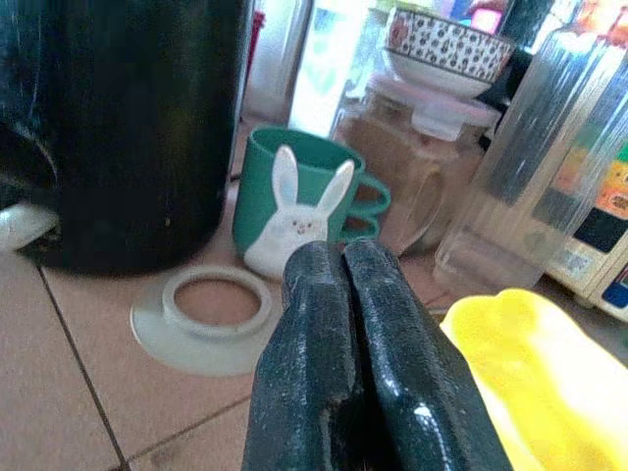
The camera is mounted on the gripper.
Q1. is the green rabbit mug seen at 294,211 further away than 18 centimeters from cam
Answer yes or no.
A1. yes

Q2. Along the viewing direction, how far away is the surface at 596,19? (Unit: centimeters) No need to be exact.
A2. 25 centimeters

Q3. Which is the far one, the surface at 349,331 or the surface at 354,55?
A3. the surface at 354,55

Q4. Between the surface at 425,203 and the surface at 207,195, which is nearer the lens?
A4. the surface at 207,195

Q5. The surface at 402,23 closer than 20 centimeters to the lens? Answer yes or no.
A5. no

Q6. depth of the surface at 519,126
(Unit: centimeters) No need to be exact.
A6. 29 centimeters

